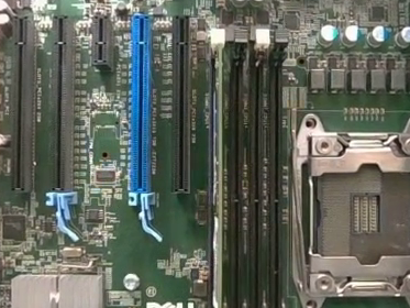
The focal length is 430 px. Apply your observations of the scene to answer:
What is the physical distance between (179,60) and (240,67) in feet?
0.10

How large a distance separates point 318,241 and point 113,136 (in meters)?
0.12

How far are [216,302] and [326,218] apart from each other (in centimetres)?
7.1

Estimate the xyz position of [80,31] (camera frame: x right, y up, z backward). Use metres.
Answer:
(-0.066, 0.065, -0.232)

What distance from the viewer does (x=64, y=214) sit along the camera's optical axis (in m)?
0.21

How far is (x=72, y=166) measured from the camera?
0.22 metres

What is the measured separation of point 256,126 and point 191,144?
0.115 ft

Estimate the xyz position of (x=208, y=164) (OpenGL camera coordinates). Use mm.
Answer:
(2, -6, -228)

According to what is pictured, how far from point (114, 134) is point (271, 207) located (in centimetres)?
9.0

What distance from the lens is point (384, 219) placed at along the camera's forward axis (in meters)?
0.23

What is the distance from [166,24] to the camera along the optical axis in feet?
0.76

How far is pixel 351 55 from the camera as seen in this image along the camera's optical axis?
23.3 cm

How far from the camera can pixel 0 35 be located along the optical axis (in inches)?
9.09

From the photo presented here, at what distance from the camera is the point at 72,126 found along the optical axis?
0.736ft

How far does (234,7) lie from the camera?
234 mm

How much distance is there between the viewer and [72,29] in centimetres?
22.8

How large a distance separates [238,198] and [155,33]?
0.10 meters

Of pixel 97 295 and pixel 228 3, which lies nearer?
pixel 97 295

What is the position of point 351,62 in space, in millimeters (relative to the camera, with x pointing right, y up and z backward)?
(77, 48, -232)
